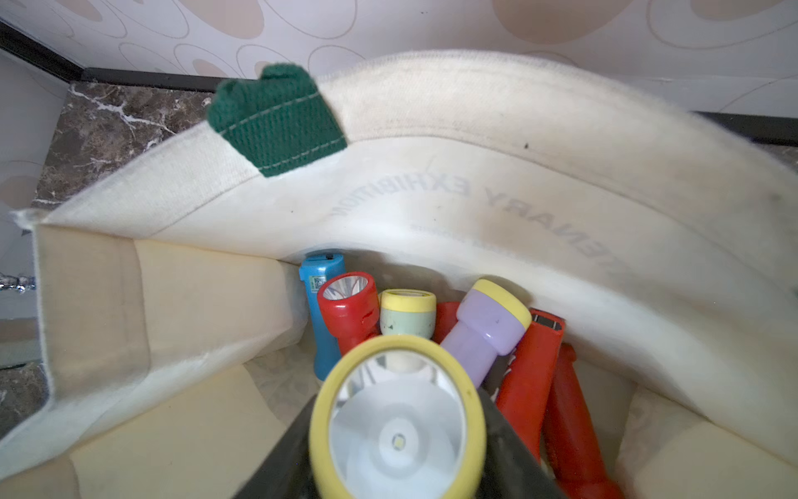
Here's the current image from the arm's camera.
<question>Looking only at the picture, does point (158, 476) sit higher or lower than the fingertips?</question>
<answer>lower</answer>
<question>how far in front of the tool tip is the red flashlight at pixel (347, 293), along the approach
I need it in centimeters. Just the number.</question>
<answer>10.6</answer>
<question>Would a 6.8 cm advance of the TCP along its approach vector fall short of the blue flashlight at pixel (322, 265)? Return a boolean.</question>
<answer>true</answer>
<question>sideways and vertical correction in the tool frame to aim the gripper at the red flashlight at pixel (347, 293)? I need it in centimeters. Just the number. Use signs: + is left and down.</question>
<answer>+3.8, +3.1</answer>
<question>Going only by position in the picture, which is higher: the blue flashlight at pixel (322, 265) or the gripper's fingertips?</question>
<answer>the blue flashlight at pixel (322, 265)</answer>
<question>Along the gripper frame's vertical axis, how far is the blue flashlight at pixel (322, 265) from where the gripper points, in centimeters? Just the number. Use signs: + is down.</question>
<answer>+2.8</answer>
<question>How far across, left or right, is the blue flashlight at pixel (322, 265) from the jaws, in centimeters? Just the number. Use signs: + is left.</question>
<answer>+6.4</answer>
